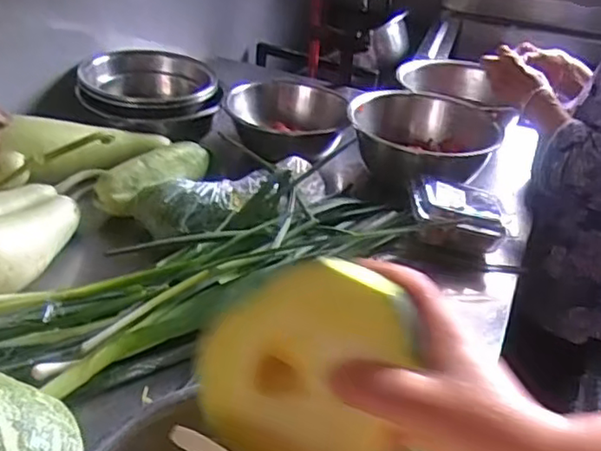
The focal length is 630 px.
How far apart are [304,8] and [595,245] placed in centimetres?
104.1

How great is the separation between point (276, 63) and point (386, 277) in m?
1.356

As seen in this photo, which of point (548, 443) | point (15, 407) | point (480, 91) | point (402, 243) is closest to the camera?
point (548, 443)

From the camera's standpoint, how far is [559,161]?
2.951ft

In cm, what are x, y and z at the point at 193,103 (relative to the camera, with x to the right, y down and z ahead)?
(-17.2, -19.6, 101.5)

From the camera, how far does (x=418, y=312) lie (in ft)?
1.074

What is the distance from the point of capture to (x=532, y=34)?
2072 mm

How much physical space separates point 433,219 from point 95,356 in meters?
0.441

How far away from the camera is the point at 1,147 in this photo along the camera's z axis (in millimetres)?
802

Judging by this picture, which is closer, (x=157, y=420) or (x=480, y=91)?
(x=157, y=420)

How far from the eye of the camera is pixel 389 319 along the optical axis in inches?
13.10

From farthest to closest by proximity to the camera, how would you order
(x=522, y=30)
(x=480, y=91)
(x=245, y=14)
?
(x=522, y=30) → (x=245, y=14) → (x=480, y=91)

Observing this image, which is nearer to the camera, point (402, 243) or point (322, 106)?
point (402, 243)

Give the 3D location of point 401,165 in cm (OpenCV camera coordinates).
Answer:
(14.3, -8.6, 89.4)

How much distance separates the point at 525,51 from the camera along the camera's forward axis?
1115 mm

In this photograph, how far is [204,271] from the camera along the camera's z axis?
2.160ft

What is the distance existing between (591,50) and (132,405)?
6.287 ft

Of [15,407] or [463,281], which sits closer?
[15,407]

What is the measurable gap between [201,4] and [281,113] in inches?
22.45

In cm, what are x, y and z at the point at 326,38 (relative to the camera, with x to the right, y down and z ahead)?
(6.1, -43.8, 147.7)

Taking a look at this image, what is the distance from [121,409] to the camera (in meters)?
0.604

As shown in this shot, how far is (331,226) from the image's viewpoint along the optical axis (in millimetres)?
804

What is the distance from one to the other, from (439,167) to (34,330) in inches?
22.53
